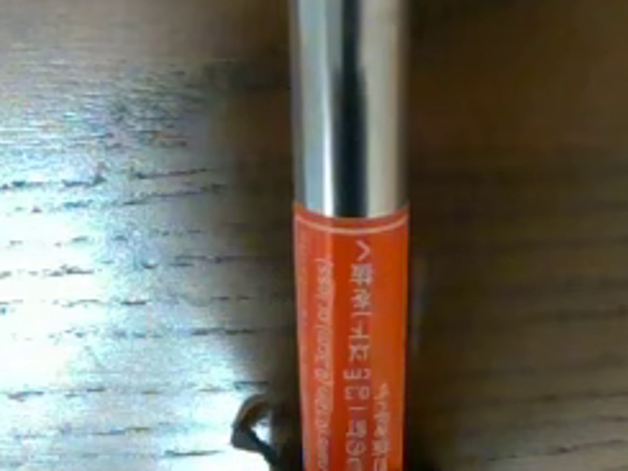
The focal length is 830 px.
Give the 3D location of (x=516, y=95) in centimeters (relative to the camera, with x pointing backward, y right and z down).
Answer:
(-7.4, 1.8, -1.3)

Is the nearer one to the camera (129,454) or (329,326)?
(329,326)

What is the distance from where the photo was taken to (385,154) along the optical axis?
0.07 metres

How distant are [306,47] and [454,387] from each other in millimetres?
42

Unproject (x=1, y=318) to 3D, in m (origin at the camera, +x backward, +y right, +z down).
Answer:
(-0.086, -0.032, 0.009)

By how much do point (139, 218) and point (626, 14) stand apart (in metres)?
0.05

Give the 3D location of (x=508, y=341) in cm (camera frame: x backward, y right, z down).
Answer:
(-8.5, 2.0, 1.1)

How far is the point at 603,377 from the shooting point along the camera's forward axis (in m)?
0.09

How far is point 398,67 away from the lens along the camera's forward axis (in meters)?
0.06

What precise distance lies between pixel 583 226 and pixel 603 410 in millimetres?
23

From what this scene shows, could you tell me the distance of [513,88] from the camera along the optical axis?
0.07 metres

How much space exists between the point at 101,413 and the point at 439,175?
0.148ft

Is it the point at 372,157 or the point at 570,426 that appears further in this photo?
the point at 570,426

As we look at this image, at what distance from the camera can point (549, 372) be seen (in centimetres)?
8.7

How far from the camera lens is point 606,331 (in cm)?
8.4

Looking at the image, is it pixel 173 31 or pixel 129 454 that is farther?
pixel 129 454

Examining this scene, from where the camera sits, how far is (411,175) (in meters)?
0.08

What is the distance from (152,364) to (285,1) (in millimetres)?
41

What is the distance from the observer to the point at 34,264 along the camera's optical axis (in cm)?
8.3

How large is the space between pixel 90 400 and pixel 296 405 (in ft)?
0.07

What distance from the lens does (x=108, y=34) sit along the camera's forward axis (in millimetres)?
73
